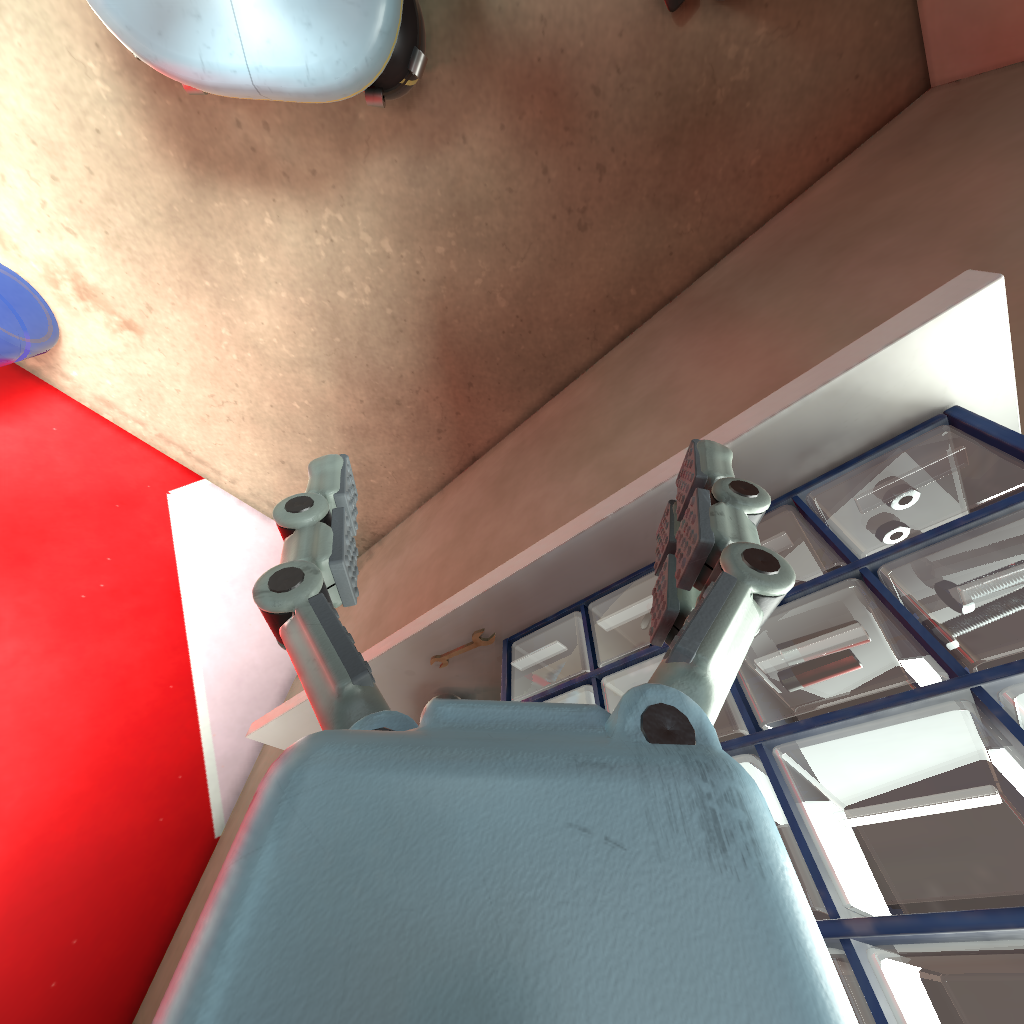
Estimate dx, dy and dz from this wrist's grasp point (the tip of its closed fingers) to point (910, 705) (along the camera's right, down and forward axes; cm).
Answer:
(19.1, 10.4, 4.0)

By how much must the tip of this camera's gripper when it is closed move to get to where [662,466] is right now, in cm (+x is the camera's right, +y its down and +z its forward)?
(11.6, -2.4, 15.5)

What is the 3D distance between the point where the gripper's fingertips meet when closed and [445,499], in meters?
1.245

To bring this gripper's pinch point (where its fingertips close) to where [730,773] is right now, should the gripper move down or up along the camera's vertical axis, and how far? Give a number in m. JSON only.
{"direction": "down", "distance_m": 0.045}

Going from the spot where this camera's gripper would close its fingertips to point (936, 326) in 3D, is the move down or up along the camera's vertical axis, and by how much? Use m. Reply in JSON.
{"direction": "up", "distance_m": 0.095}

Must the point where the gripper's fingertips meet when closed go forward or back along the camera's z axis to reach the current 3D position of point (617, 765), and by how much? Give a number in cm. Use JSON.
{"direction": "back", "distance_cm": 9.5}

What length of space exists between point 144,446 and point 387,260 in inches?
43.39

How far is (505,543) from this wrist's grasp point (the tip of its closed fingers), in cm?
74.9

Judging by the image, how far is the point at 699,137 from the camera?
0.864m

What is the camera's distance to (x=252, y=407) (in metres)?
1.274

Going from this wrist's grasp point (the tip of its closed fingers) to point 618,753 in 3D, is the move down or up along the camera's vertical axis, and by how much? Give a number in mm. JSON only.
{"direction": "down", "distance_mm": 43}

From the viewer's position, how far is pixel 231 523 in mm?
1438

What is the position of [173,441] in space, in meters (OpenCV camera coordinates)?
(-1.188, -0.247, 1.357)

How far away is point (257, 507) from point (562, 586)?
5.188 ft

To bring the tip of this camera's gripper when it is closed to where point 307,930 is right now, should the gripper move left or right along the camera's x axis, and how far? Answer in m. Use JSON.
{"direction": "left", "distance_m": 0.020}

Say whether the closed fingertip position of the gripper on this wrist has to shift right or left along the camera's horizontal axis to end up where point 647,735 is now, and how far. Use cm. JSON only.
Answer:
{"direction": "right", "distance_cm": 1.9}

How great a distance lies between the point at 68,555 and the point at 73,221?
860 mm

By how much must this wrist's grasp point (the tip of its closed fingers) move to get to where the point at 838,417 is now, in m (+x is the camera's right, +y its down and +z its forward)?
(0.215, -0.052, 0.110)

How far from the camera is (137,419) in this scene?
51.43 inches

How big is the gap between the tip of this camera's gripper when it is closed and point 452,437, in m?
1.230
